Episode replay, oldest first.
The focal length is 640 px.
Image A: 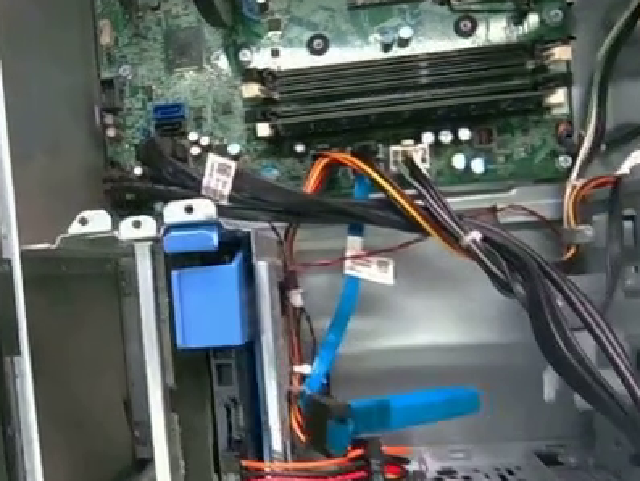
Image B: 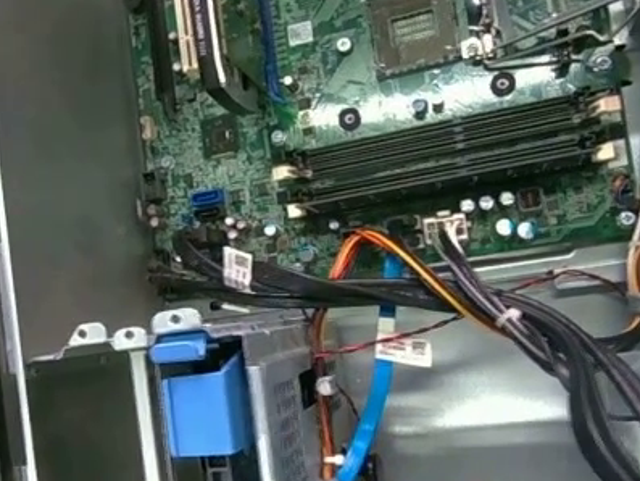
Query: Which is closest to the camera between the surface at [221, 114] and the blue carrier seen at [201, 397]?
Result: the blue carrier seen at [201, 397]
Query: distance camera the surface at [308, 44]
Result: approximately 35.5 centimeters
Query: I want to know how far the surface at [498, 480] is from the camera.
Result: approximately 33.0 centimeters
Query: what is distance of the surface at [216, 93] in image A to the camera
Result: approximately 35.3 centimeters
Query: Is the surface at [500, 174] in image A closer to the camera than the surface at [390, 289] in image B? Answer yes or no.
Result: no
